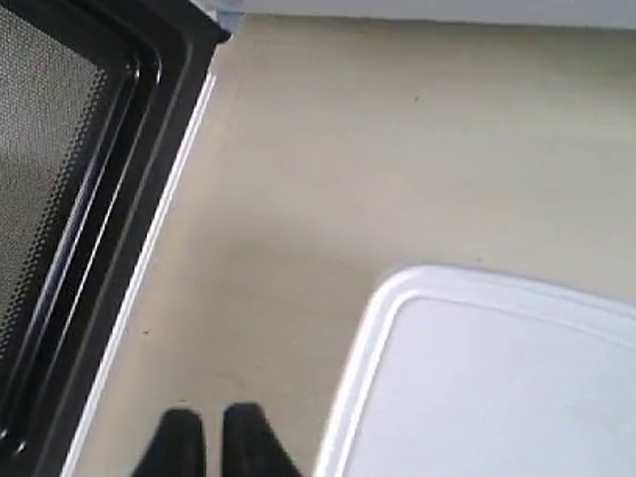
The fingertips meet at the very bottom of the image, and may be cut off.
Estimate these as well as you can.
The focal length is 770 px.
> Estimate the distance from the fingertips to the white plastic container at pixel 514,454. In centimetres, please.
Roughly 20.6 cm.
